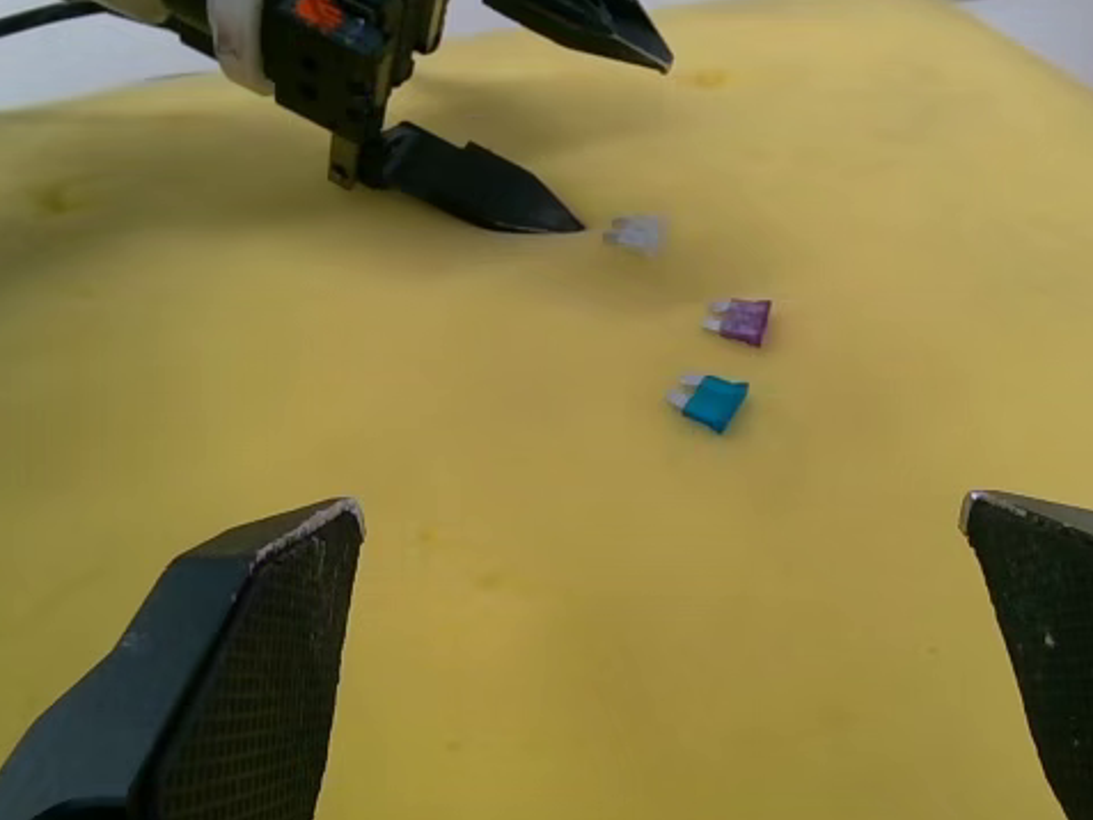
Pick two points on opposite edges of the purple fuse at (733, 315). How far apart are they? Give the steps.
Actual span ≈ 1.6 cm
Edges: (712, 310), (765, 324)
Apparent span = √((765 − 712)² + (324 − 310)²) = 55 px
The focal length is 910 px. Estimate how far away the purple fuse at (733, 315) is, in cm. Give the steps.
Depth = focal length × actual span / apparent span = 910 × 1.6 / 55 = 26.5 cm
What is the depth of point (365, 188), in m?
0.304
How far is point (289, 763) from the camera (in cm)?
7.9
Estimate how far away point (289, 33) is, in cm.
25.5
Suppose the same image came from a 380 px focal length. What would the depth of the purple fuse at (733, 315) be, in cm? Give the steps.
Depth = focal length × actual span / apparent span = 380 × 1.6 / 55 = 11.1 cm
